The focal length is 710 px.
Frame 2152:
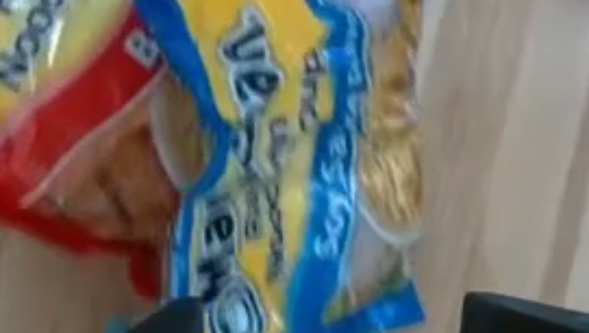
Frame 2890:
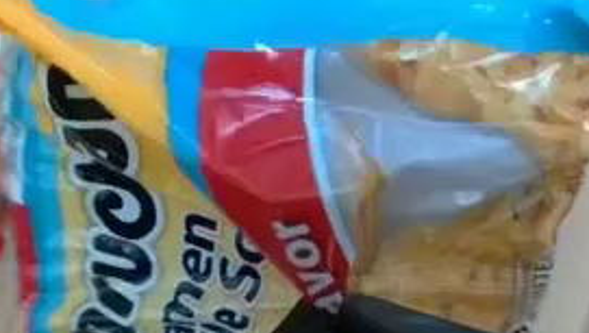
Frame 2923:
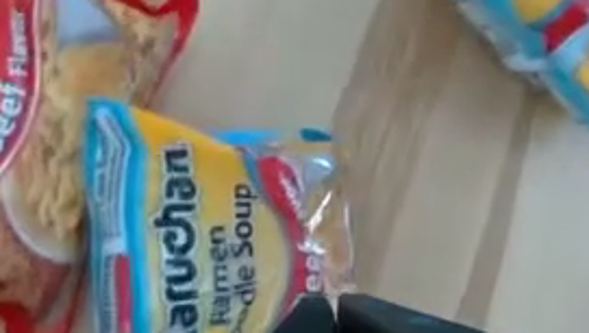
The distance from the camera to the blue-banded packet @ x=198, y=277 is 23.2cm.
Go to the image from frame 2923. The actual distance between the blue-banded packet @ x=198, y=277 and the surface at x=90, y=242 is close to 4.2cm.
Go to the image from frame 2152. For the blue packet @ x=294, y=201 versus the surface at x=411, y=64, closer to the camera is the blue packet @ x=294, y=201.
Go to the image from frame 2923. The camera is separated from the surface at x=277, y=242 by 24.7cm.
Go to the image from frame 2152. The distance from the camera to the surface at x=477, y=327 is 10.0cm.
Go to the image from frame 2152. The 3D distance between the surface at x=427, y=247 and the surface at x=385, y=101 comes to 9.1cm.
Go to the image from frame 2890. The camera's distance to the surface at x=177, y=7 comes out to 10.3cm.
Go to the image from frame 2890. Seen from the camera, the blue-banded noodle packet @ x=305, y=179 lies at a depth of 9.7cm.
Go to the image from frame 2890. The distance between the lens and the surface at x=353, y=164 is 9.8cm.
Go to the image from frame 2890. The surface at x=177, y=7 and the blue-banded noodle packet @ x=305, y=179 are 3.1cm apart.
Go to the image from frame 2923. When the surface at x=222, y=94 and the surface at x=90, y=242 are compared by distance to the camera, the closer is the surface at x=90, y=242.
